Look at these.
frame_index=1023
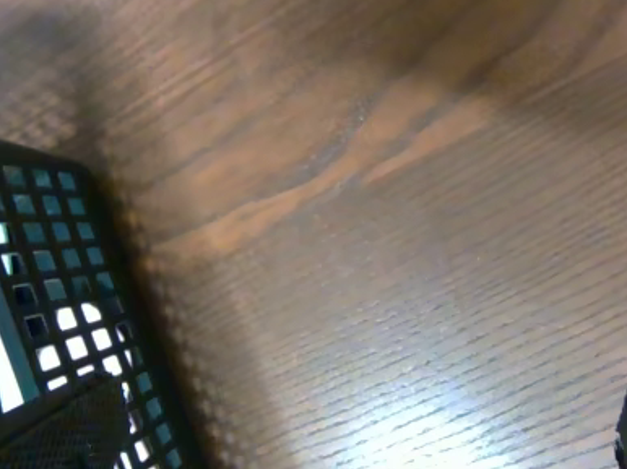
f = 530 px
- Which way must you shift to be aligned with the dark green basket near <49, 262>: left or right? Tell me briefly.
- My answer: left.
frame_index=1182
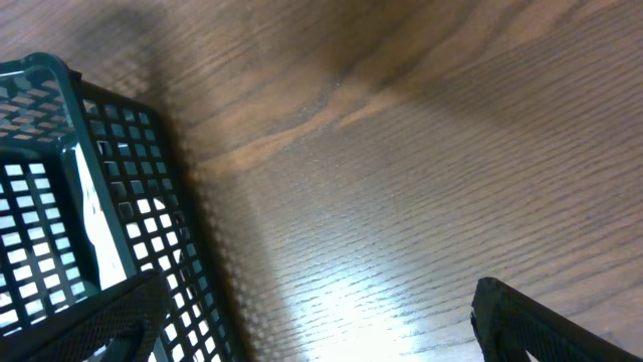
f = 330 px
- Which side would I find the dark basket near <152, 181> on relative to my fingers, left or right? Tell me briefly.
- From what I can see, left.
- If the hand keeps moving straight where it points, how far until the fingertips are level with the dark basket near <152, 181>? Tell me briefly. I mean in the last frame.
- About 11.8 cm.
